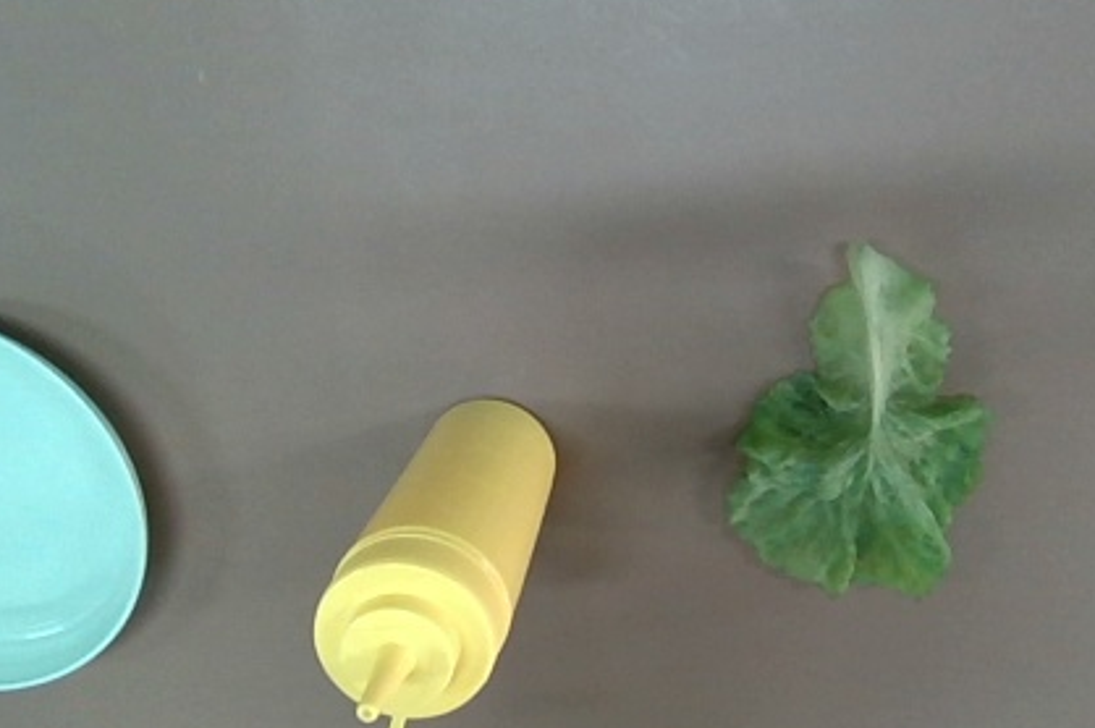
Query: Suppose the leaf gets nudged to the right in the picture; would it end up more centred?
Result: No.
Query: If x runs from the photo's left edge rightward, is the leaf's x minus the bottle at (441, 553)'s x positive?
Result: Yes.
